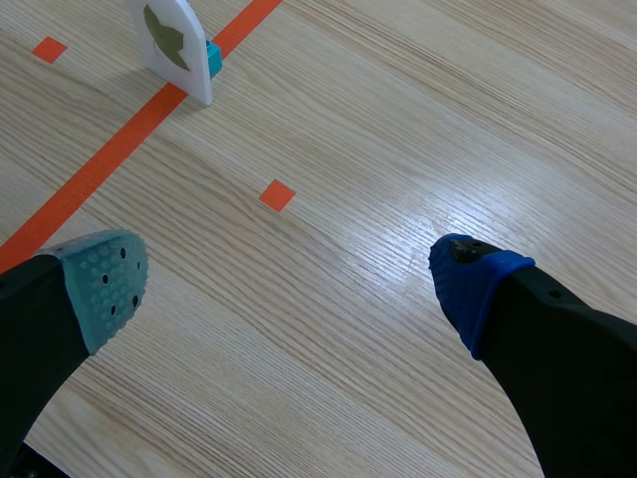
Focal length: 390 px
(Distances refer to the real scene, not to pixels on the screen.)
The point at (585,175) and the point at (305,191) sit about 24 cm from each other.
Measured from the camera, the point at (175,196) is 28 cm away.
In camera coordinates, the point at (305,191) has a depth of 29 cm.
The distance between the lens and the point at (172,346) is 25 cm.
Comparing how far the point at (585,175) and the point at (207,258) are from the camera, the nearer is the point at (207,258).
